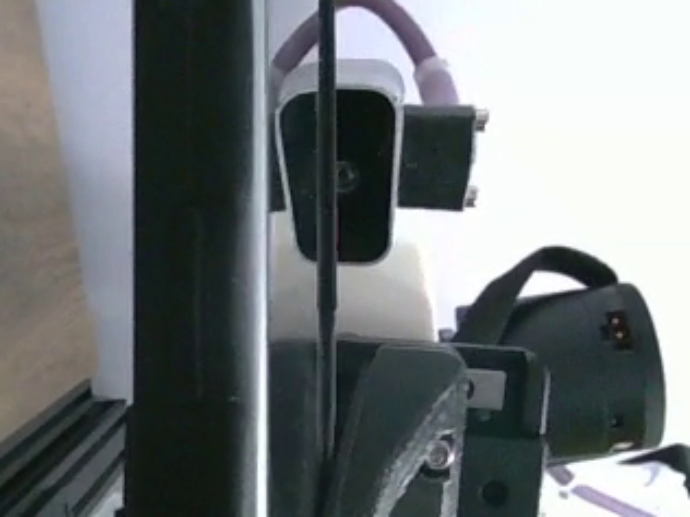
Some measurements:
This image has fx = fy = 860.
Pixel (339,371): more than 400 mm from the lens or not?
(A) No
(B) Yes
A
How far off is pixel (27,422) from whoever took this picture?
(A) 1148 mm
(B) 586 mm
B
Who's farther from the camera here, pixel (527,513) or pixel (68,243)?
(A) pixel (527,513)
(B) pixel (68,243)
B
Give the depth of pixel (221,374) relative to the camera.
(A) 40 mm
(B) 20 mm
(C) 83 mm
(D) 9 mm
C
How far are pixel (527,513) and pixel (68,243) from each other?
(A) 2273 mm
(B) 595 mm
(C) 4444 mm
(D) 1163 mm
B
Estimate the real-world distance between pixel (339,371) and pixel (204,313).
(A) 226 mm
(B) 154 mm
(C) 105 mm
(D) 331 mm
C
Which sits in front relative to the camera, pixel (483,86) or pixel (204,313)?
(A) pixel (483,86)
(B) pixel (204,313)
B
